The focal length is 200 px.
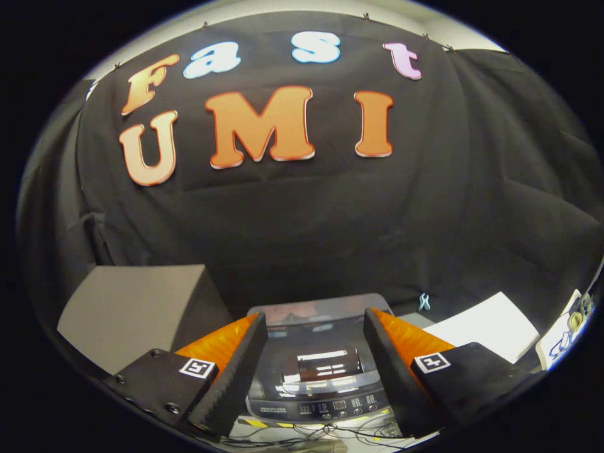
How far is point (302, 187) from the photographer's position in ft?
2.398

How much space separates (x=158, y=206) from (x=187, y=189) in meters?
0.177

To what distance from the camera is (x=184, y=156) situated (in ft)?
2.014

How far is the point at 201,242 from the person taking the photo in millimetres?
777

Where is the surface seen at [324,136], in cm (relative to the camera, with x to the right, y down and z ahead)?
(7.6, -37.3, 65.9)

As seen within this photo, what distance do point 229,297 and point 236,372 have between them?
96.3cm

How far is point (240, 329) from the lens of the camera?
0.389 feet

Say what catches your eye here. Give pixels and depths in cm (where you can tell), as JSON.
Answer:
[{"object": "control panel", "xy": [340, 405]}, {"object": "washer", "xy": [318, 377]}, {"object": "white sheet", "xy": [487, 326]}, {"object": "small pale clip", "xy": [424, 302], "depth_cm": 103.4}, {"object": "black cloth wall", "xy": [346, 220], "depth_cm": 80.2}, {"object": "grey box", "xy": [133, 307]}]

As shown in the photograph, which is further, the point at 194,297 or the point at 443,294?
the point at 443,294

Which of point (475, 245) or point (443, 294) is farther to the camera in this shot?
point (443, 294)

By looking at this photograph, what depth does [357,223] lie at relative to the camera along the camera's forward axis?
2.659ft

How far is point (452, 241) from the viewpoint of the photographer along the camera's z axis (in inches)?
34.89

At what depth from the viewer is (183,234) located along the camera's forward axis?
75.4 centimetres

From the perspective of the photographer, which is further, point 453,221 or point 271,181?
point 453,221

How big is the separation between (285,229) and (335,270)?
0.323m

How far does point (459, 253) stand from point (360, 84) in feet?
3.580

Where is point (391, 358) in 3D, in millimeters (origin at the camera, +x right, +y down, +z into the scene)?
(44, 77, 74)

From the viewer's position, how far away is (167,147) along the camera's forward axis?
22.79 inches
